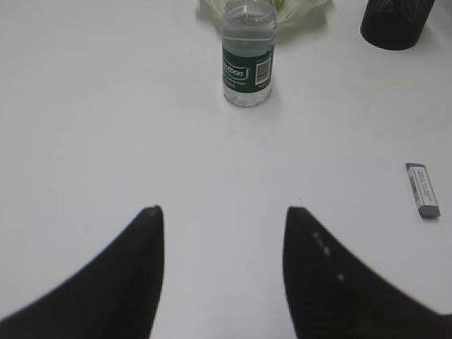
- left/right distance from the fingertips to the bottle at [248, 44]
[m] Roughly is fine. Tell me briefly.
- 0.03m to the right.
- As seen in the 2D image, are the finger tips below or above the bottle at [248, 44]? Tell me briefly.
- In the 2D image, the finger tips are below the bottle at [248, 44].
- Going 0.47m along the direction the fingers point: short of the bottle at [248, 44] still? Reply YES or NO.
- NO
